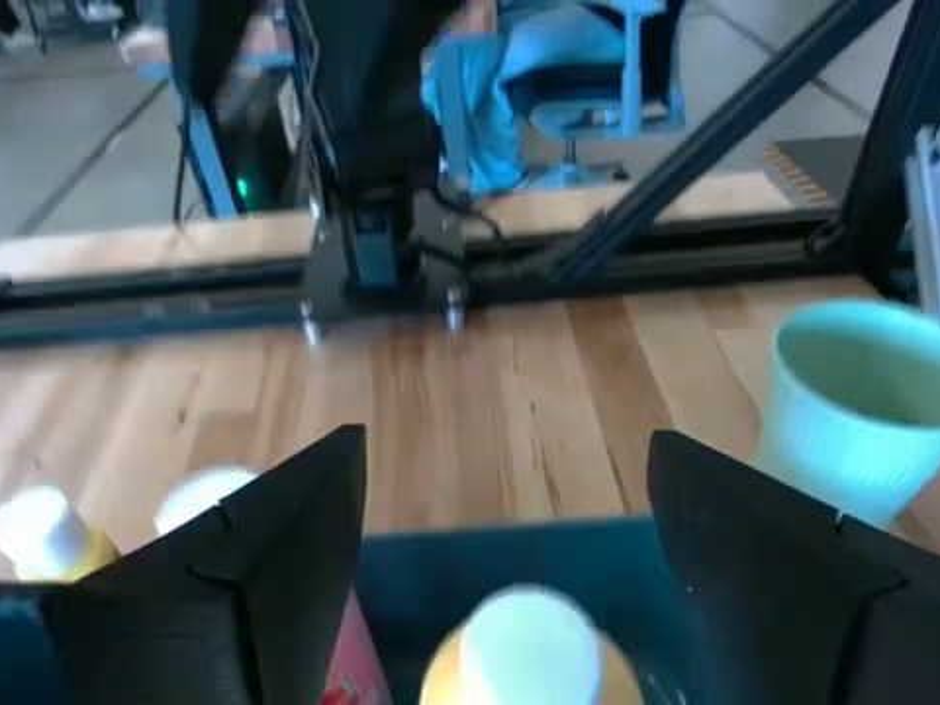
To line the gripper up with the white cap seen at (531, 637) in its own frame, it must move 4 cm down.
